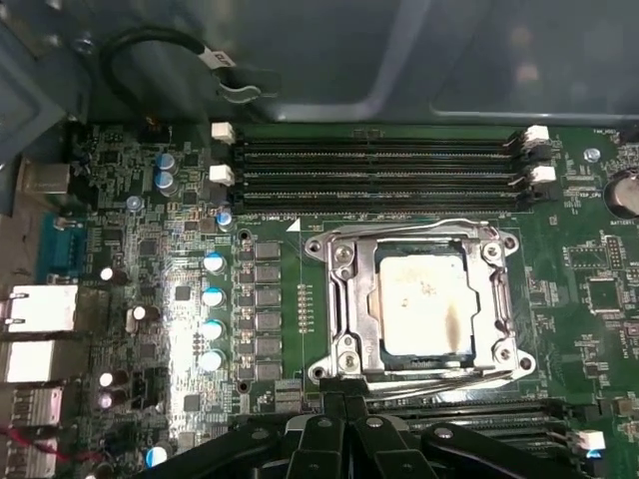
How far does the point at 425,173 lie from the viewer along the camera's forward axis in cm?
19.6

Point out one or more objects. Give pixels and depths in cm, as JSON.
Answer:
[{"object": "cpu", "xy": [424, 305], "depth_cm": 17.5}, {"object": "metal-framed socket", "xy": [340, 299], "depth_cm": 17.6}]

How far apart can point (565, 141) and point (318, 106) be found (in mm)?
133

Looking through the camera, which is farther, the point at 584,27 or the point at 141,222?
the point at 141,222

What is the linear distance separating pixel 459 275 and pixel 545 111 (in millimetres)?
98

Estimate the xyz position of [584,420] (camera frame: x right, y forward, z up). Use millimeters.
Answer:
(108, 159, -72)

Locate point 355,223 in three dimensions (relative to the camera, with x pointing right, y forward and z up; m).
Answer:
(0.017, 0.189, 0.010)

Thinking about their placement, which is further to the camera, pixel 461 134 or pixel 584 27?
pixel 461 134

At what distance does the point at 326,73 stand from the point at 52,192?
0.122 meters

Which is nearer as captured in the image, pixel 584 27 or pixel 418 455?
pixel 418 455

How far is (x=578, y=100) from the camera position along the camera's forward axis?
189 mm

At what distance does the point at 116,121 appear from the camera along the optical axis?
0.190m

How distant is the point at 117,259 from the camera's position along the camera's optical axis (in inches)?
6.97

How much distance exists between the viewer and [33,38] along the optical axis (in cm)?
11.8

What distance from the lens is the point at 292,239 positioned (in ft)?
0.606

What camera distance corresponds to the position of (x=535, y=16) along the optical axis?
136mm

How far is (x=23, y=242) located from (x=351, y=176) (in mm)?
141

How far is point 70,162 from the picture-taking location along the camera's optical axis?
0.595 ft
